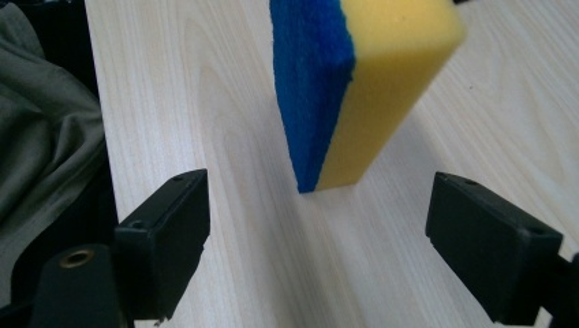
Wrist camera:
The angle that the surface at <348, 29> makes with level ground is 5 deg.
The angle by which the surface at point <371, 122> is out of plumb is 0 deg.
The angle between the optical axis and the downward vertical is 19 deg.
